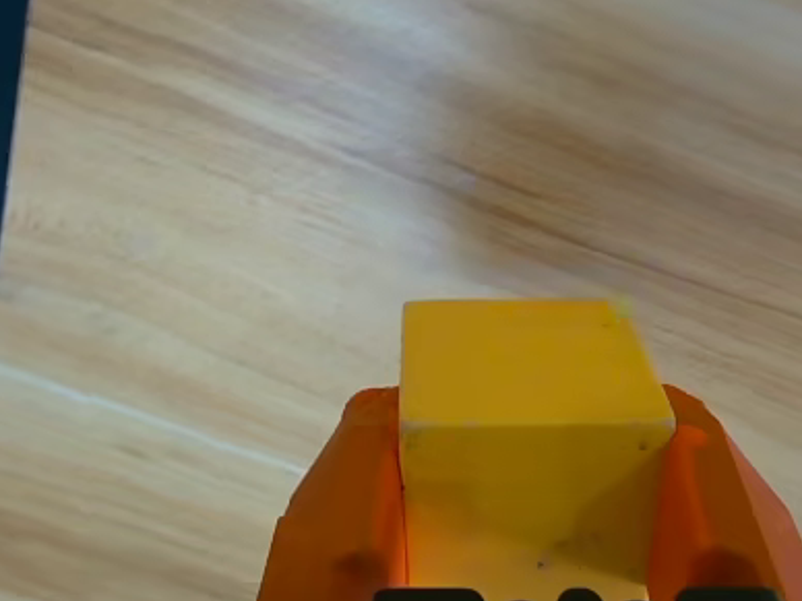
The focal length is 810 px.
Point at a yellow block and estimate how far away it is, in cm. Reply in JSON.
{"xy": [536, 414], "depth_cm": 11.8}
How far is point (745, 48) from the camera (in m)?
0.18
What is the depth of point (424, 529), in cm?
12.7
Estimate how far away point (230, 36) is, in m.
0.18
